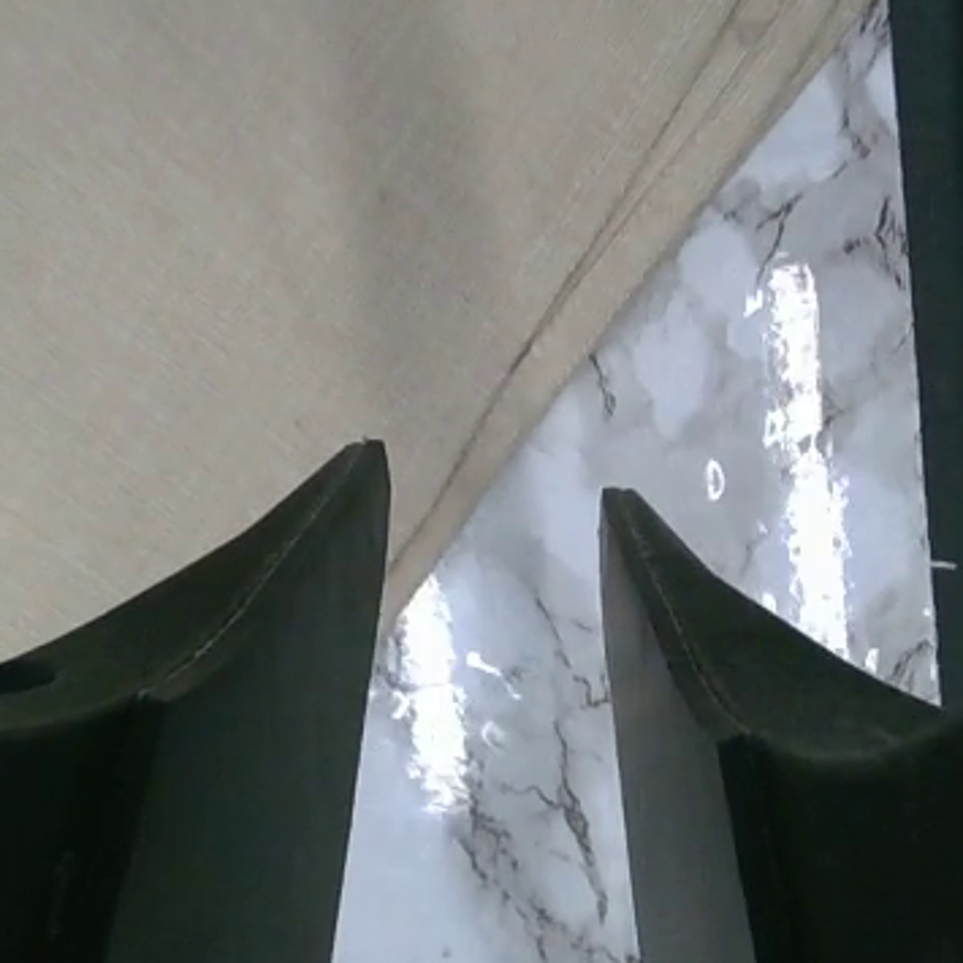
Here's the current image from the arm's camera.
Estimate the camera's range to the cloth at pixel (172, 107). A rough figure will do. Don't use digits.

eight inches

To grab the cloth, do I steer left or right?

left

